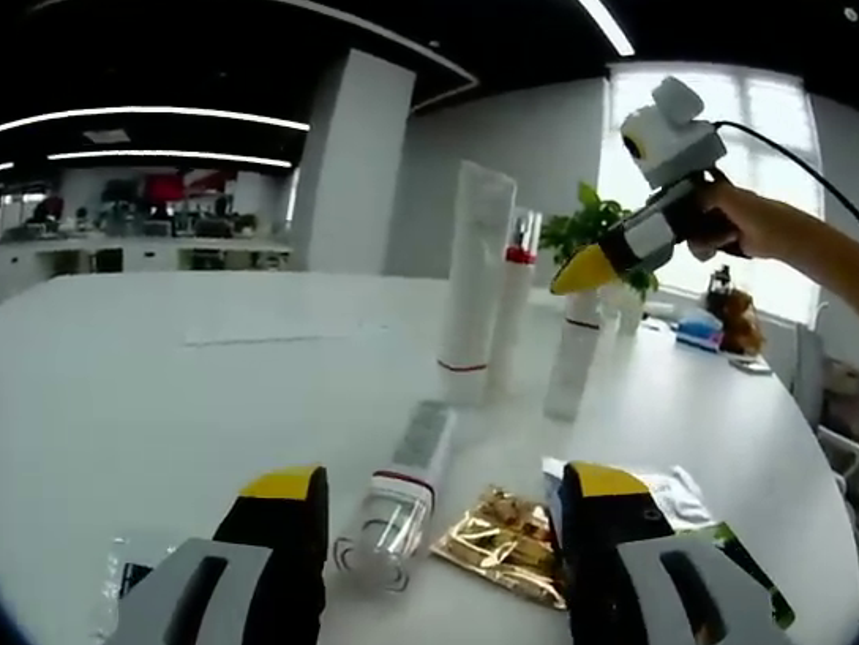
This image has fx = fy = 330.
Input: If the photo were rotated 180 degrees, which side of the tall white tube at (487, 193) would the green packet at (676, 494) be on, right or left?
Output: Left.
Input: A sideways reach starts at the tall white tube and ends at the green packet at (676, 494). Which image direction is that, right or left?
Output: Right.
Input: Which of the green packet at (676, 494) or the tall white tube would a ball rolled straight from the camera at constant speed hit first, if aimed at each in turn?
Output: The green packet.
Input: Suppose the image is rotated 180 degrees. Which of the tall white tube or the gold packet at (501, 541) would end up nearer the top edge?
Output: The gold packet.
